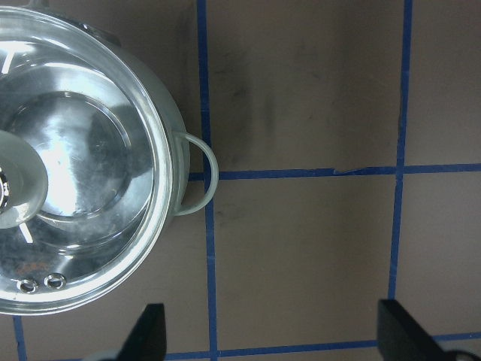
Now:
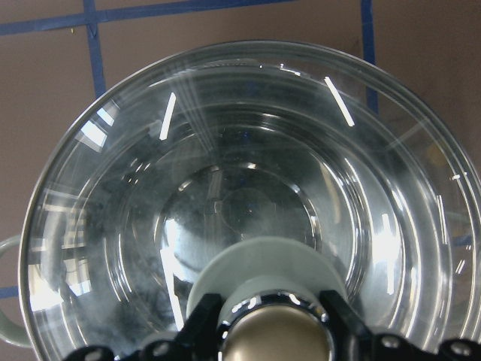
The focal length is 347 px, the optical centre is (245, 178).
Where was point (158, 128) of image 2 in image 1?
out of view
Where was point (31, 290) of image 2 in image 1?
out of view
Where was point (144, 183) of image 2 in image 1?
out of view
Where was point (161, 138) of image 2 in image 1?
out of view
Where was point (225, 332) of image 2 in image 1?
out of view
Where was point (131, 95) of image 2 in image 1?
out of view
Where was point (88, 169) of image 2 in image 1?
out of view
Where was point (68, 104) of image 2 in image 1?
out of view
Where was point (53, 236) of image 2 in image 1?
out of view
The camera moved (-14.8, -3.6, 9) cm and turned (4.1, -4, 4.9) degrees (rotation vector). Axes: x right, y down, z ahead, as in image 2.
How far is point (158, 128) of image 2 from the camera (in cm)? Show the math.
Match in image 1: out of view, so can't triangulate
Depth by eye ≈ 20.4 cm
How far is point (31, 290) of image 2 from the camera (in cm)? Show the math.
Match in image 1: out of view, so can't triangulate
Depth by eye ≈ 17.7 cm
